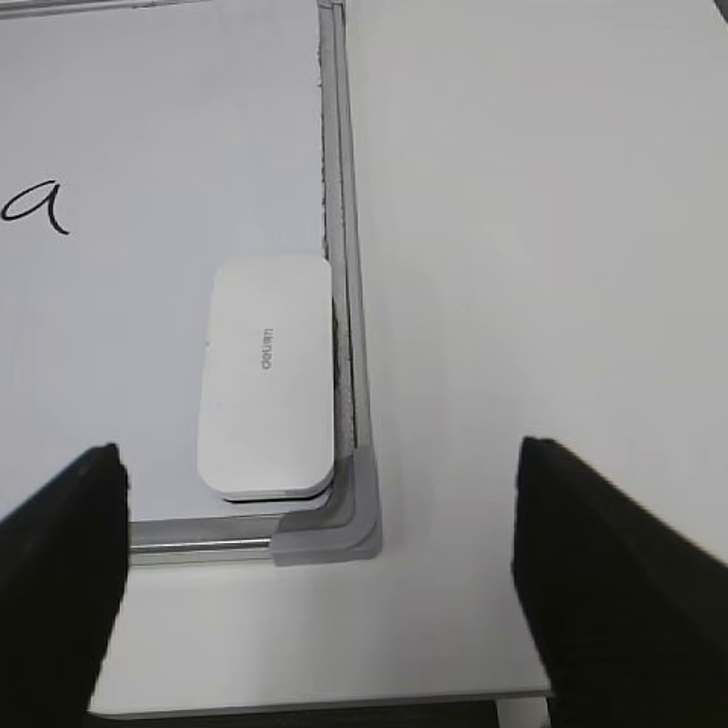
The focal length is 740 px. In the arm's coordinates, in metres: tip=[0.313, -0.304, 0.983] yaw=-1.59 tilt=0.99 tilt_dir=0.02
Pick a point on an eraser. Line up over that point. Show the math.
Eraser: pixel (269, 376)
Spot straight below the gripper: (343, 680)
Error right in the image ~ -0.031 m
Error up in the image ~ 0.128 m
Image right, in the arm's axes = (cos(yaw), sin(yaw)) = (cos(-1.59), sin(-1.59)) = (-0.019, -1.000)
Image up, in the arm's axes = (-sin(yaw), cos(yaw)) = (1.000, -0.019)
Move = error right * image right + error up * image up = -0.031 * (-0.019, -1.000) + 0.128 * (1.000, -0.019) = (0.129, 0.029) m
New position = tip + move = (0.313, -0.304) + (0.129, 0.029) = (0.442, -0.275) m
Distance to move = sqrt(0.129**2 + 0.029**2) = 0.132 m
Lined up to begin with (within 0.02 m)? 0.132 >= 0.02, so no
